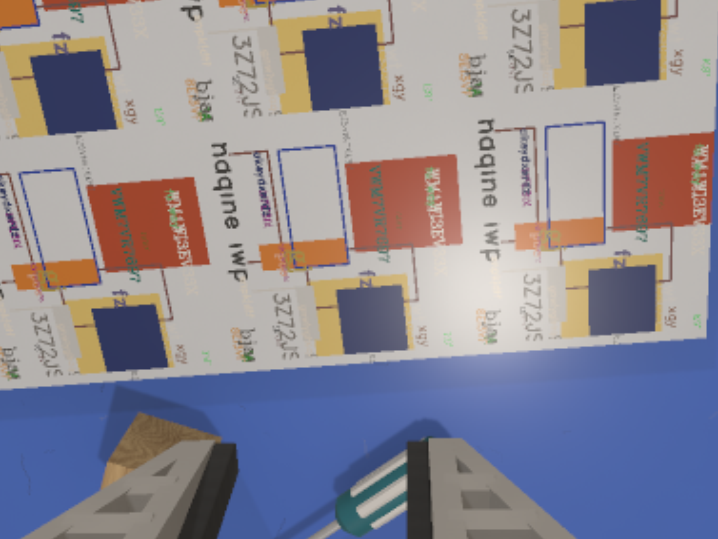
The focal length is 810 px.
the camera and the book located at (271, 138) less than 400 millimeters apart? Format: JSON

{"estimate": true}

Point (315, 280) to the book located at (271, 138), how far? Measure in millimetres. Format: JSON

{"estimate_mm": 45}

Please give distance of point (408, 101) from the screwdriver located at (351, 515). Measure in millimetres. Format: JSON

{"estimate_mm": 137}

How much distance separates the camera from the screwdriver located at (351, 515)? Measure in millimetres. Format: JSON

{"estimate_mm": 269}

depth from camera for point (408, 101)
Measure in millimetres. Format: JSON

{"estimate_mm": 223}

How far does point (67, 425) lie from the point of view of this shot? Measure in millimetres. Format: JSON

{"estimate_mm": 282}

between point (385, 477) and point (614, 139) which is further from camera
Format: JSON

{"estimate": "point (385, 477)"}

